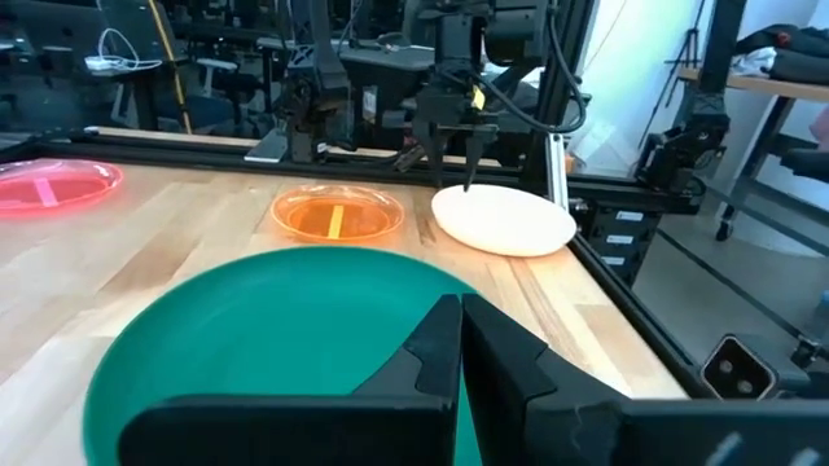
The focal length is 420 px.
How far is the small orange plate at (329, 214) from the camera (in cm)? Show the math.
Physical size ≈ 15.7 cm
Edges: (271, 213), (403, 213)
Apparent size = 403 − 271 = 132 px
Depth = focal length × physical size / apparent size = 420 × 15.7 / 132 = 50.0 cm
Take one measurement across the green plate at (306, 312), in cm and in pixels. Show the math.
Physical size ≈ 24.4 cm
Edges: (90, 389), (452, 277)
Apparent size = √((452 − 90)² + (389 − 277)²) = 379 px
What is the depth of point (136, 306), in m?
0.33
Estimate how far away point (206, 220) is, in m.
0.47
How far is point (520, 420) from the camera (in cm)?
6.1
